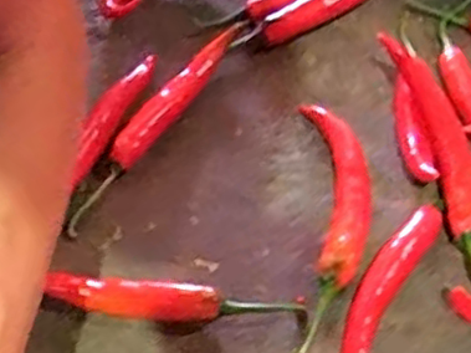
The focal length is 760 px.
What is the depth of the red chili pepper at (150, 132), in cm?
49.6
